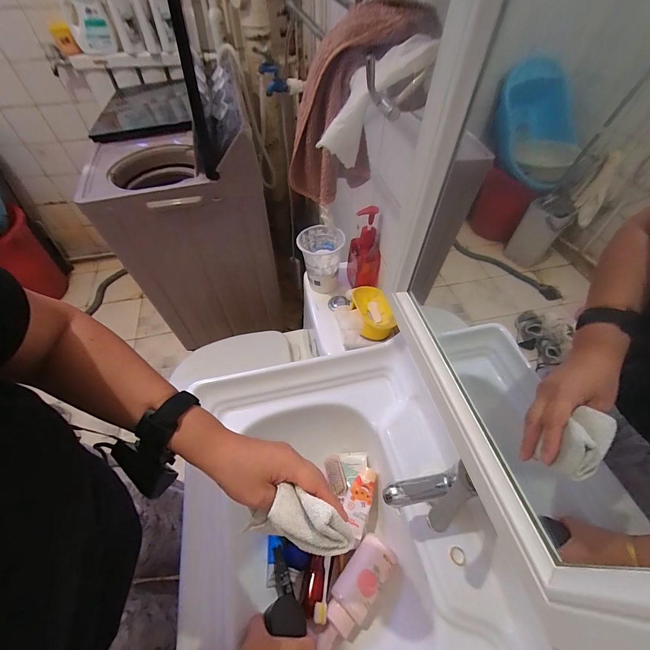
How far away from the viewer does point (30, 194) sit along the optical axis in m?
1.868

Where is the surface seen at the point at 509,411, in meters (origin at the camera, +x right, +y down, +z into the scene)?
(0.390, 0.182, 0.640)

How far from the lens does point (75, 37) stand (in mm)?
1347

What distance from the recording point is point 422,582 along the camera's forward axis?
1.558 ft

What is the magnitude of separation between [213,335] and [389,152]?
107.1cm

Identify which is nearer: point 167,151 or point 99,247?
point 167,151

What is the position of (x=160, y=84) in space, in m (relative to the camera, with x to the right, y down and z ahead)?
(-0.780, -1.140, 1.441)

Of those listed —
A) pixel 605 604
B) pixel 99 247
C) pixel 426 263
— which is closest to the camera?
pixel 605 604

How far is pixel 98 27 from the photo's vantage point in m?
1.346

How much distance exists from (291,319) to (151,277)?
74.8 cm

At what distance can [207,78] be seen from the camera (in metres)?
1.234

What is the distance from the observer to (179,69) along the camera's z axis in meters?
1.384

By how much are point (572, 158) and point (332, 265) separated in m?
1.815

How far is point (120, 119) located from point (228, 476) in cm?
202.9

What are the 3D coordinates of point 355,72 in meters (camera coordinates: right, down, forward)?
(0.031, -0.262, 0.314)

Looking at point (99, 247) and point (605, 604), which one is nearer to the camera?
point (605, 604)

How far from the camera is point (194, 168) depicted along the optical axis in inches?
43.19

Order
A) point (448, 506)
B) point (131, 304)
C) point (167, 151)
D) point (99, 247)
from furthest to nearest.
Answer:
point (99, 247)
point (131, 304)
point (167, 151)
point (448, 506)

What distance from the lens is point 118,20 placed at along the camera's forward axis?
1.324 metres

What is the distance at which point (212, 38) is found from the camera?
1346mm

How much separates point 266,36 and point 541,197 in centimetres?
168.6

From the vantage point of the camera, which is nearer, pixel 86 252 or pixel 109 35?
pixel 109 35

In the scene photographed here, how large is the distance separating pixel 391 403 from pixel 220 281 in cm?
88.3
